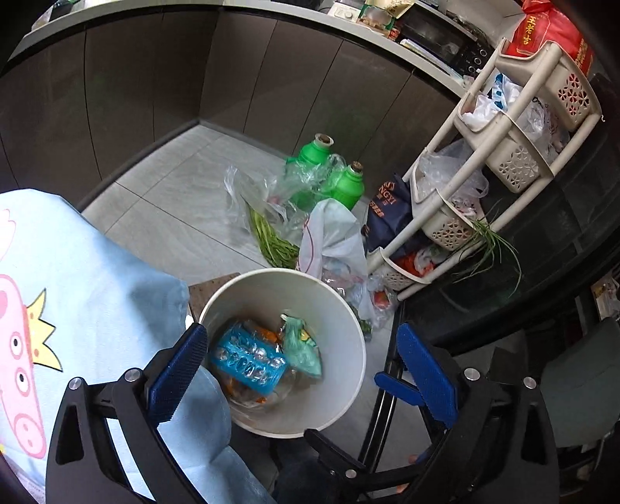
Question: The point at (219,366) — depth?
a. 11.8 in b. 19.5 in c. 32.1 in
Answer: a.

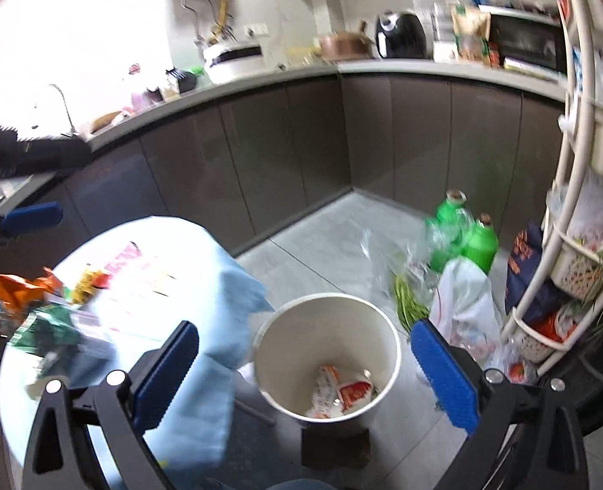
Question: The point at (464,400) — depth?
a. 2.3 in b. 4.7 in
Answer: a.

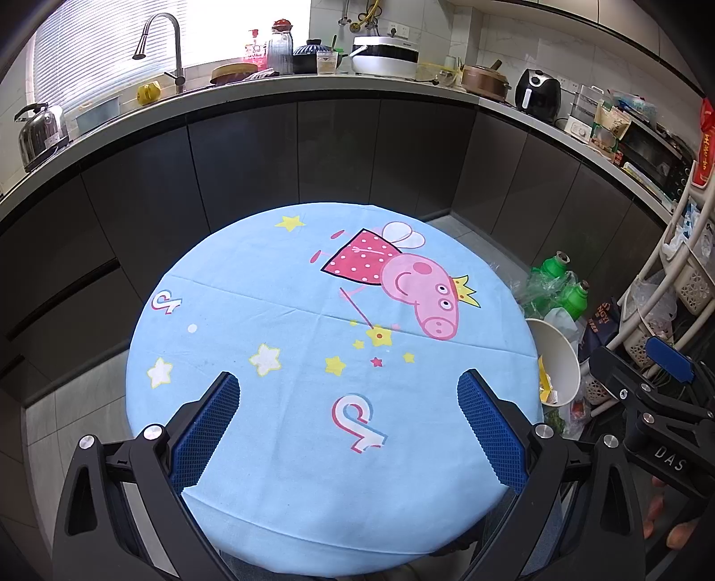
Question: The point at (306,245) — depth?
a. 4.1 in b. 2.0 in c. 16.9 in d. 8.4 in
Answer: c.

